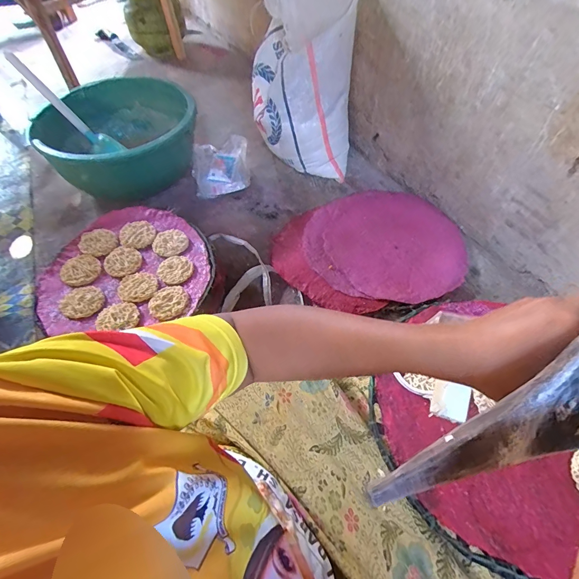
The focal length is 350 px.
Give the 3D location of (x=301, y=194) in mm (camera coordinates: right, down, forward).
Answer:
(36, -290, 1053)

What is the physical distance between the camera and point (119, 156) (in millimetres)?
888

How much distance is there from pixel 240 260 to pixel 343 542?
2.149 ft

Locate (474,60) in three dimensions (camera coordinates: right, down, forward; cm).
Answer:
(37.8, -46.7, 70.6)

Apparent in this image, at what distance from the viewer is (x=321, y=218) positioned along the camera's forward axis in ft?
3.208

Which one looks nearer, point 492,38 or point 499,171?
point 492,38

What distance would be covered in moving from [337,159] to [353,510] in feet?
3.023

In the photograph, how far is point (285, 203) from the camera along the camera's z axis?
40.46 inches

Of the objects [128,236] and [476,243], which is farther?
[476,243]

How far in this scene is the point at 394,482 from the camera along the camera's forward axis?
0.623 feet

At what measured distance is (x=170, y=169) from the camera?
1073 millimetres

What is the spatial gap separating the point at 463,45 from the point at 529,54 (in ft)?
0.459

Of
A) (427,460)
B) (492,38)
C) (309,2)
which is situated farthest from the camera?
(309,2)

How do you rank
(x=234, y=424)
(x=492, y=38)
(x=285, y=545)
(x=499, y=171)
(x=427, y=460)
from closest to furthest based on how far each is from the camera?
(x=427, y=460) < (x=285, y=545) < (x=234, y=424) < (x=492, y=38) < (x=499, y=171)

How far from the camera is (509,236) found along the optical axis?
806mm

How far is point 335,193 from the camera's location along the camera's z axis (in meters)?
1.031

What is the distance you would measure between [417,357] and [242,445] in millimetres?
323

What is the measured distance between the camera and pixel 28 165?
1.129 m

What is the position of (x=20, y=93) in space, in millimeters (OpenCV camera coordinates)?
(-1053, -767, 1356)

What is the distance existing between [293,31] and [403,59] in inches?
11.35

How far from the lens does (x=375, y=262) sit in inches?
34.05

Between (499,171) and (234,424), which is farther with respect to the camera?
(499,171)

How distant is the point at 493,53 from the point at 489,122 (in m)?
0.125
